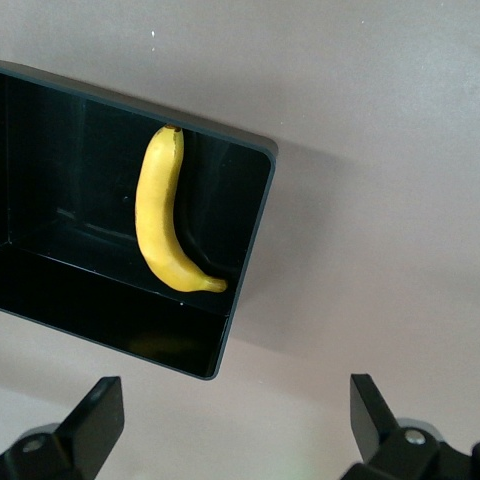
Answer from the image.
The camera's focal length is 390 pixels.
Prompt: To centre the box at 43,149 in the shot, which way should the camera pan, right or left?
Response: Left

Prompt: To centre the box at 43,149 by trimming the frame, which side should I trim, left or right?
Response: Right

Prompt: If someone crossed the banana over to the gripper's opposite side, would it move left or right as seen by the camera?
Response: Right

